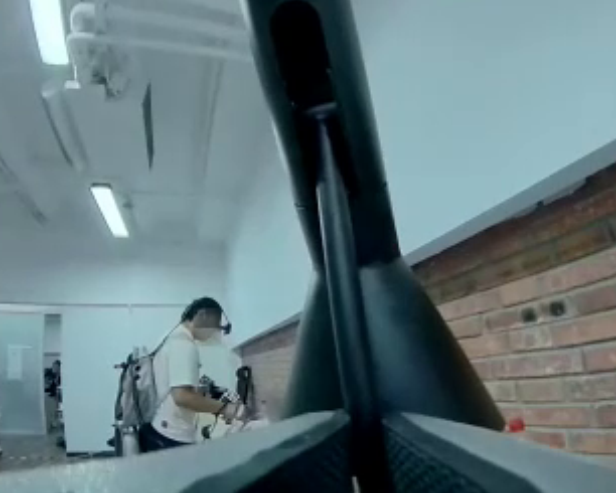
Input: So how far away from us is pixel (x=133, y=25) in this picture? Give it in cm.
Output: about 137.3 cm
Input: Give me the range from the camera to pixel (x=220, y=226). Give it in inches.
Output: about 164.3 in
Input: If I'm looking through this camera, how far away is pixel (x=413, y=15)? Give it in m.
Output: about 0.793 m
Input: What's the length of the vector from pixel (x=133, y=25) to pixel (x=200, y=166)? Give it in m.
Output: about 1.643 m
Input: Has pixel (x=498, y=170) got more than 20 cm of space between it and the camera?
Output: yes
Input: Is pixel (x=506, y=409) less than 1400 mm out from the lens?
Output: yes
